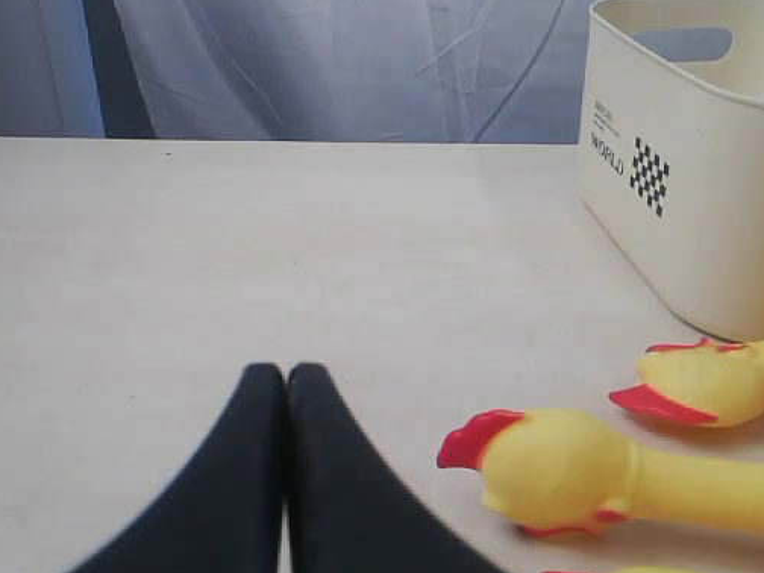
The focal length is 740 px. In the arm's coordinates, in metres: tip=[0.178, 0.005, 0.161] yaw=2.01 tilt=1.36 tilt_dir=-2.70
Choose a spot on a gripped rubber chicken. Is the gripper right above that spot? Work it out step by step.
Gripped rubber chicken: at (708, 385)
Spot straight below the gripper: below the picture
Error right in the picture ≈ 0.194 m
Error up in the picture ≈ 0.168 m
Picture right, in the arm's axes = (cos(yaw), sin(yaw)) = (cos(2.01), sin(2.01)) = (-0.425, 0.905)
Picture up, in the arm's axes = (-sin(yaw), cos(yaw)) = (-0.905, -0.425)
Move = error right · picture right + error up · picture up = 0.194 · (-0.425, 0.905) + 0.168 · (-0.905, -0.425) = (-0.234, 0.104) m
New position = tip + move = (0.178, 0.005) + (-0.234, 0.104) = (-0.056, 0.109) m
Length of the move = √((-0.234)² + 0.104²) = 0.256 m
Lined up (within 0.02 m)? 0.256 ≥ 0.02, so no
